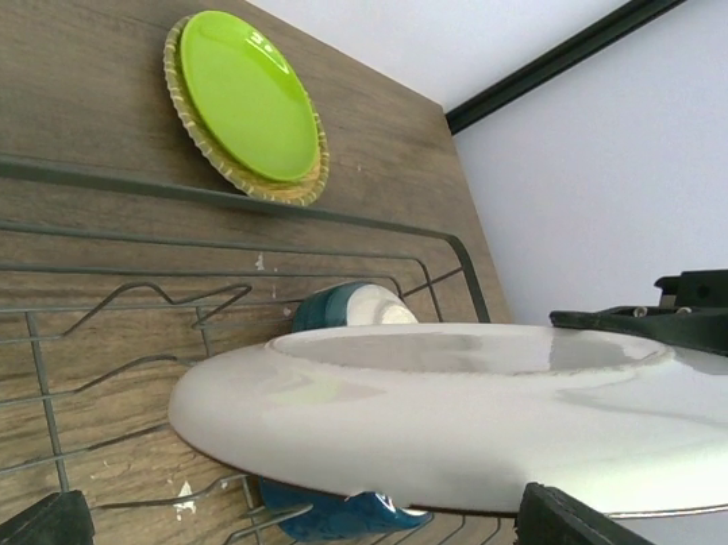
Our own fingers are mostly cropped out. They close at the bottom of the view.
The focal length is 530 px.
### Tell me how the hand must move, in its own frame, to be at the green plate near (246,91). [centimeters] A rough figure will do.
left 5 centimeters, then up 7 centimeters, then forward 43 centimeters

